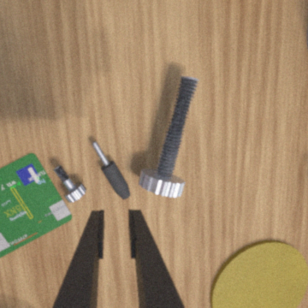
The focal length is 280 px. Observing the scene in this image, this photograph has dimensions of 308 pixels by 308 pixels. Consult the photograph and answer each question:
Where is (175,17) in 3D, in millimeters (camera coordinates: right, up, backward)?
(12, 84, -176)

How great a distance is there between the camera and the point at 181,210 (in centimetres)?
21.1

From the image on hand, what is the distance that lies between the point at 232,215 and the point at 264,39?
0.127 meters

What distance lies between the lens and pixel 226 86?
0.650 ft

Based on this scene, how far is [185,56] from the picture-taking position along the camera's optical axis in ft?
0.604

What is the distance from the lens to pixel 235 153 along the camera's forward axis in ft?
0.700

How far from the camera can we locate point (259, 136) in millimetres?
216

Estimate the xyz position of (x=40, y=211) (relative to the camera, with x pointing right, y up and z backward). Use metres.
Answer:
(-0.075, -0.039, -0.177)

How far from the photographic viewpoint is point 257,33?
196 millimetres

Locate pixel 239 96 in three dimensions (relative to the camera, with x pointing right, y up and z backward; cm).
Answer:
(5.7, 4.0, -20.3)

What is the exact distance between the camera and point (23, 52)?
153 millimetres

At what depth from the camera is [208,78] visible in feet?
0.632

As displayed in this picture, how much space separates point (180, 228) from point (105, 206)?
2.37 inches

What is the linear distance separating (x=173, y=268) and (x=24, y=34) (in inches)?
7.64

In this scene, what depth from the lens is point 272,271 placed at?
0.810ft
